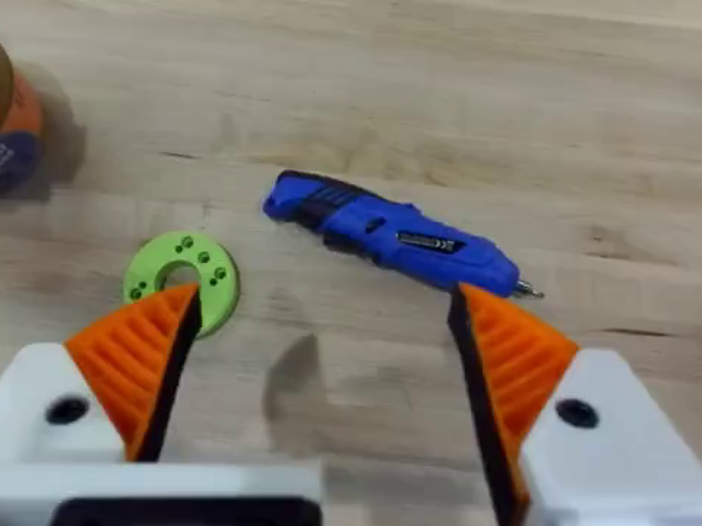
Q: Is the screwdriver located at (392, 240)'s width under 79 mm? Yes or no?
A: yes
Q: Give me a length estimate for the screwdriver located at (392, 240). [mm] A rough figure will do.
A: ~216 mm
